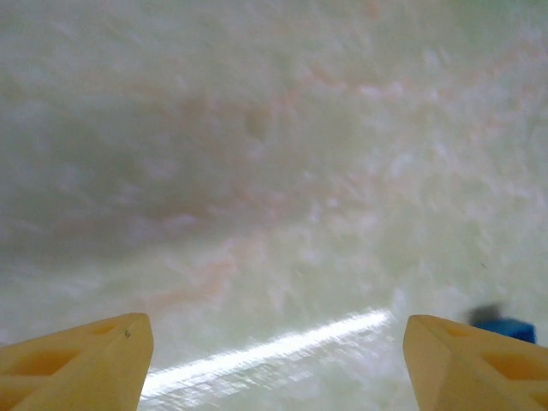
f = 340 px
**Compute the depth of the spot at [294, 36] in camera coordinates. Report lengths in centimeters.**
21.9 centimeters

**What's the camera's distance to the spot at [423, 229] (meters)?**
0.235 meters

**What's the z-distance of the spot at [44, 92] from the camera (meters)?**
0.181 meters

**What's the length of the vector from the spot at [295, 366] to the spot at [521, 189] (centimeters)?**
21.7 centimeters

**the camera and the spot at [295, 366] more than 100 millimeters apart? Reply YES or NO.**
YES

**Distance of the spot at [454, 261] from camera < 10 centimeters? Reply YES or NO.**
NO

